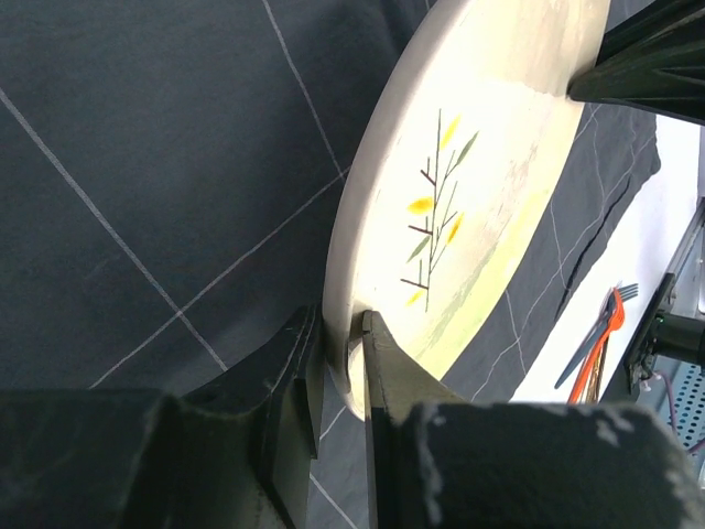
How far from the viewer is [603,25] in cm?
20.3

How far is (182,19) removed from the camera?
131 mm

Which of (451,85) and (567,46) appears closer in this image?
(451,85)

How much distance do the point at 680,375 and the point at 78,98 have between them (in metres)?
0.99

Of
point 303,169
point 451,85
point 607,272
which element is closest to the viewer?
point 451,85

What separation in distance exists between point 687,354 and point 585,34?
1.811 ft

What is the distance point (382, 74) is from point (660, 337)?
0.61 meters

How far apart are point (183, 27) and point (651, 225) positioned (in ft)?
1.93

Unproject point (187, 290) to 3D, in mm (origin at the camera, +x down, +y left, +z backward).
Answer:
(7, 58, -148)

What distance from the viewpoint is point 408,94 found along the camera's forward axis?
0.339 ft

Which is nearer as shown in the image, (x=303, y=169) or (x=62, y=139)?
(x=62, y=139)

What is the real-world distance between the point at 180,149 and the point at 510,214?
167 millimetres

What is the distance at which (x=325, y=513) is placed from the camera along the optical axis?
217 mm

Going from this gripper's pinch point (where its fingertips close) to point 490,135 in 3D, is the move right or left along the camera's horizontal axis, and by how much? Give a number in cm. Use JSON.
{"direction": "right", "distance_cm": 5.9}

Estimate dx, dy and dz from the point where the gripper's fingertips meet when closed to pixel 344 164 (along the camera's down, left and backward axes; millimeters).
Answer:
(-61, 1, -36)

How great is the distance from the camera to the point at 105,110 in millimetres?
122

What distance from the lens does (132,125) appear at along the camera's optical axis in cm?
12.7

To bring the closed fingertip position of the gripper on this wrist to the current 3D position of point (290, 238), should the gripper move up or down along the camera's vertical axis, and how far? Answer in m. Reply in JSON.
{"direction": "up", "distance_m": 0.028}

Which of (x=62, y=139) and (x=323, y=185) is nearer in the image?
(x=62, y=139)

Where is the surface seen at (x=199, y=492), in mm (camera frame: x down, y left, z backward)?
(23, 16, -44)

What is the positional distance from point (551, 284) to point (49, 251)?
1.133 ft

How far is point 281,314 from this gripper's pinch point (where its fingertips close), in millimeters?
38

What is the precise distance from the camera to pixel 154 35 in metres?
0.13

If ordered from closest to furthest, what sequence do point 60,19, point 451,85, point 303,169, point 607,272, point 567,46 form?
1. point 60,19
2. point 451,85
3. point 303,169
4. point 567,46
5. point 607,272

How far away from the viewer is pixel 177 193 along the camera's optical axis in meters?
0.14

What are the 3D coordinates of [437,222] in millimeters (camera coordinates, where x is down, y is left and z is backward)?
(-18, -31, -165)

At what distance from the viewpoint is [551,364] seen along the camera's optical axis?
390 millimetres
